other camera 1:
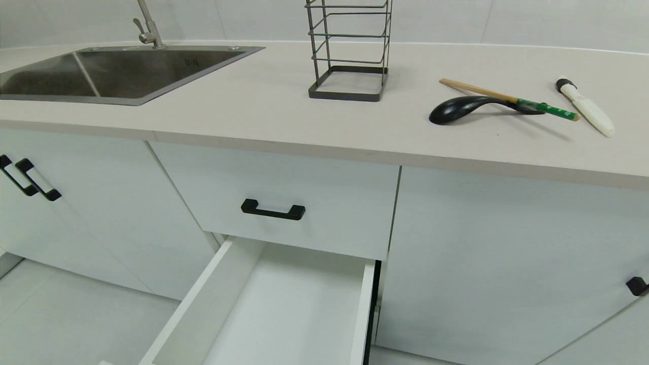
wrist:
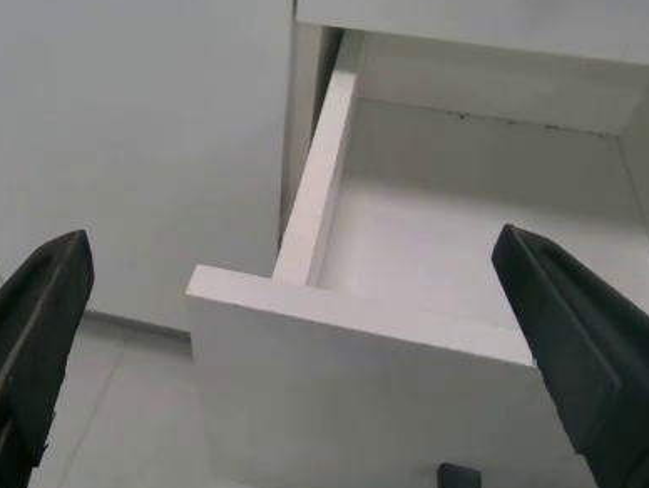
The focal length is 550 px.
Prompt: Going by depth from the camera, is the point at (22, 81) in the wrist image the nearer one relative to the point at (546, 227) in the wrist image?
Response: Yes

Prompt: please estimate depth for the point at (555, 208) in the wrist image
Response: About 0.539 meters

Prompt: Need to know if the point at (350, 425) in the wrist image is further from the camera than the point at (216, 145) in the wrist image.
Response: No

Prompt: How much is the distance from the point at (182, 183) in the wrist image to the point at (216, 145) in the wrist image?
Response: About 0.060 meters

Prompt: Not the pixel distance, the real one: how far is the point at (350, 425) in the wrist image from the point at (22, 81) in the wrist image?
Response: About 0.392 meters

